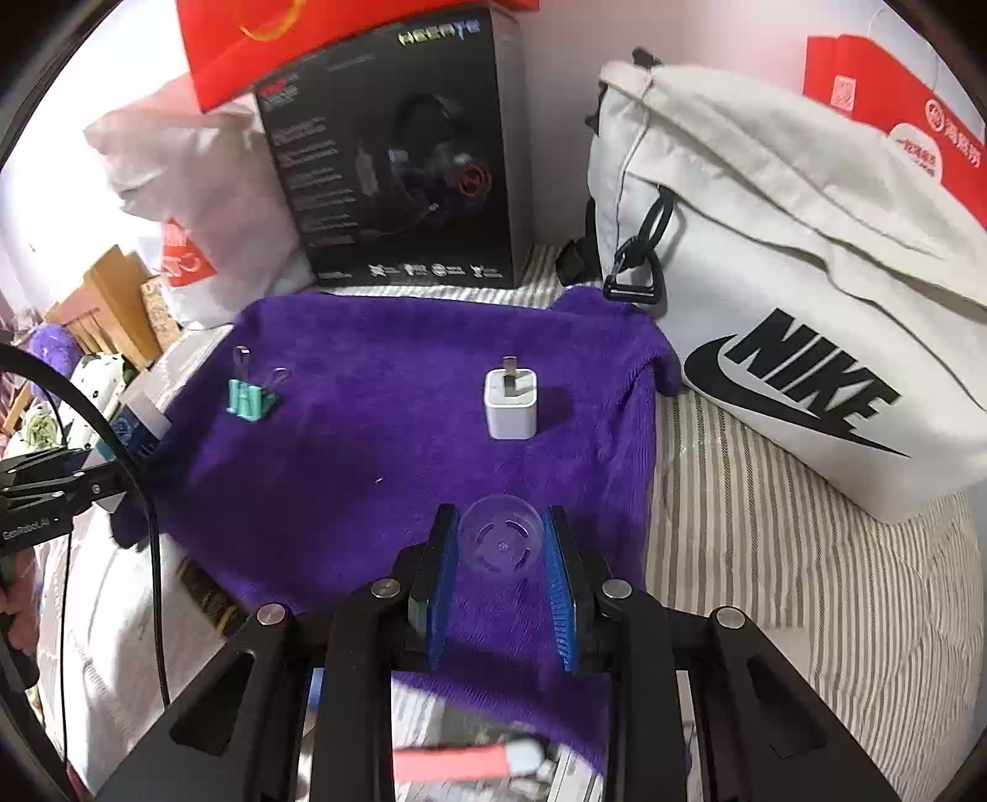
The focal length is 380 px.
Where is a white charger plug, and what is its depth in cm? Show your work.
Pixel: (509, 388)
Opposite edges: (510, 356), (510, 438)
Size in the image = 438 - 356 = 82 px
Physical size: about 4.5 cm
Depth = focal length * physical size / size in the image = 380 * 4.5 / 82 = 20.9 cm
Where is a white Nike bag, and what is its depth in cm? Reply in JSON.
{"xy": [820, 327], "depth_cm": 12.5}
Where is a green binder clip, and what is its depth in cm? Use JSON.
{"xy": [251, 402], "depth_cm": 23.2}
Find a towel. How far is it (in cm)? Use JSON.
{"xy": [296, 508], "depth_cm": 19.4}
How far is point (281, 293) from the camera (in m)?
0.34
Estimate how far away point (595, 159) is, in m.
0.23
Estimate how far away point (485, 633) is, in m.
0.15
